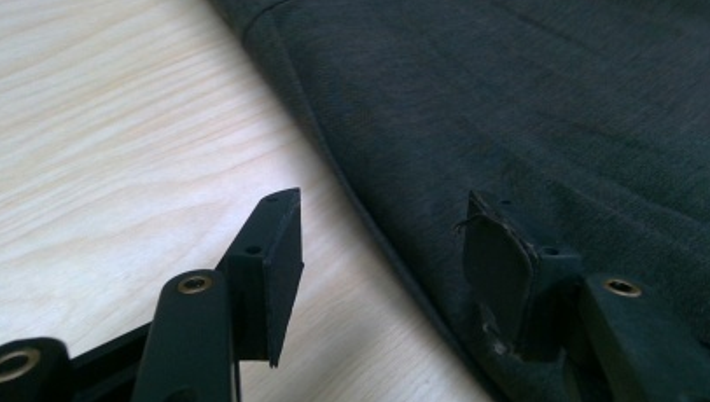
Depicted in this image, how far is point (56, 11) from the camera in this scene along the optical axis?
0.617ft

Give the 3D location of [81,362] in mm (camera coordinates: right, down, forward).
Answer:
(-45, 26, 61)

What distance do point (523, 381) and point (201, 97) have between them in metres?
0.171

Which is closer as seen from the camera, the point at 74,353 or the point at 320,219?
the point at 74,353

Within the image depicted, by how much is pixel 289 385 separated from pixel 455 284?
2.54 inches

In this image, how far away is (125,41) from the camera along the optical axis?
18.6 cm

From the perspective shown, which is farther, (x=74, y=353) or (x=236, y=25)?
(x=236, y=25)

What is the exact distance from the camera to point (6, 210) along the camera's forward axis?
0.133 m

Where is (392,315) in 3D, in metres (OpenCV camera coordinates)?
(0.014, 0.042, 0.139)

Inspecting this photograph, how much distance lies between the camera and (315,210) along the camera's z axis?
0.514 ft

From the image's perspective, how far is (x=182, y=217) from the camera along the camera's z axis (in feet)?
0.474

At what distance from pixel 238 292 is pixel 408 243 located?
83 millimetres

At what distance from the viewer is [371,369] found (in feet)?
0.420

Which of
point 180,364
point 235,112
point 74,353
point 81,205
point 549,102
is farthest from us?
point 549,102

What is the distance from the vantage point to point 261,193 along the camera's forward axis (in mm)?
156

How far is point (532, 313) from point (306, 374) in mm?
79

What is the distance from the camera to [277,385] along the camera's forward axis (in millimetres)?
121

